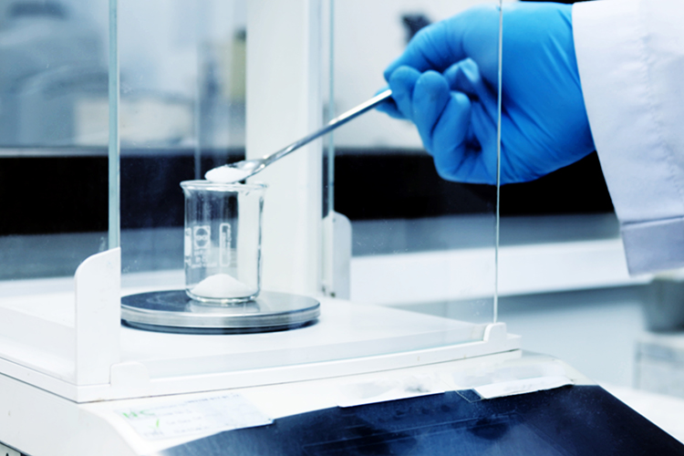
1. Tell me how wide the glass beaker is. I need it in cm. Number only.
3.6
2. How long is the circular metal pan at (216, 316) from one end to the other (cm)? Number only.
8.7
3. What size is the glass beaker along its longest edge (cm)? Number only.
5.7
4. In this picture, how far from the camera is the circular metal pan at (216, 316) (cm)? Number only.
43.6
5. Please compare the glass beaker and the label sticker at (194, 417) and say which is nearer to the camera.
label sticker
